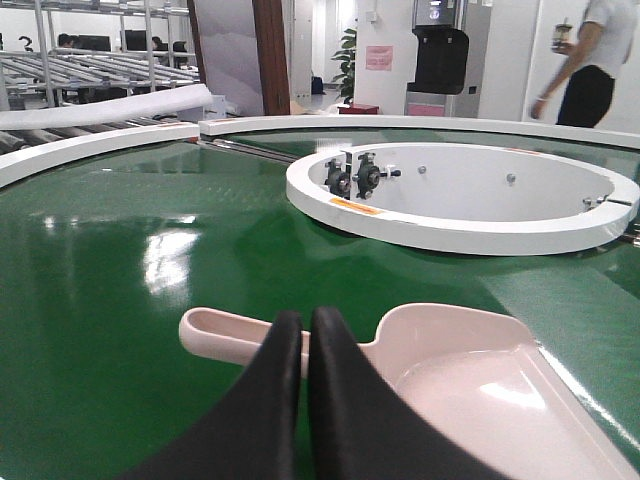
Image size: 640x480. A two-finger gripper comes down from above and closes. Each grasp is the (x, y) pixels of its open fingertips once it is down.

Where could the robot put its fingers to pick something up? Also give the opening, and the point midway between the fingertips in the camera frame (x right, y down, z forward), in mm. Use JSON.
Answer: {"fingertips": [[168, 365], [278, 357]], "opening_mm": 66, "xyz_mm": [-49, 87, 302]}

